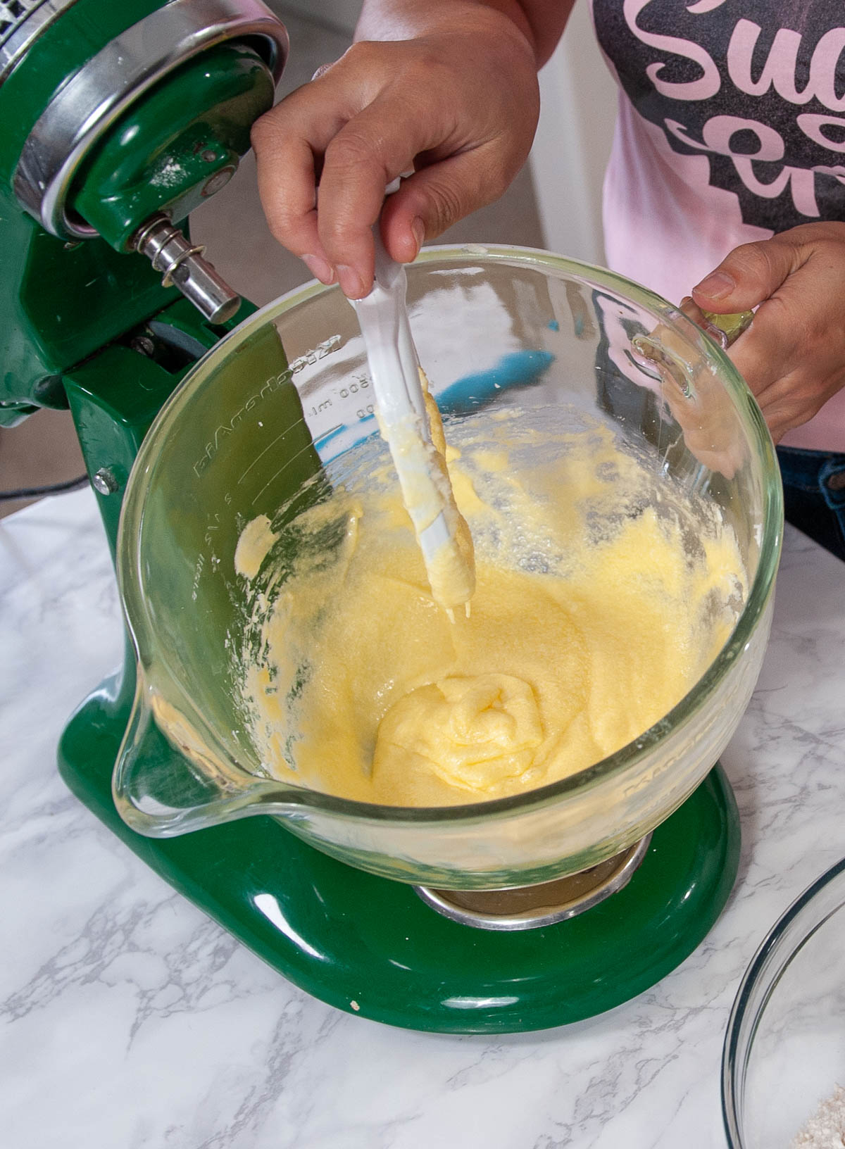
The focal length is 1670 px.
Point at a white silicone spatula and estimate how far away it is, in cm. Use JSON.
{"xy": [412, 432], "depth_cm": 59.6}
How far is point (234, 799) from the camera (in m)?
0.515
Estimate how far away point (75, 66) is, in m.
0.535
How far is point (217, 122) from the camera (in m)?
0.564
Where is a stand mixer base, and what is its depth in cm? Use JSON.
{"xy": [405, 932], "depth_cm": 61.5}
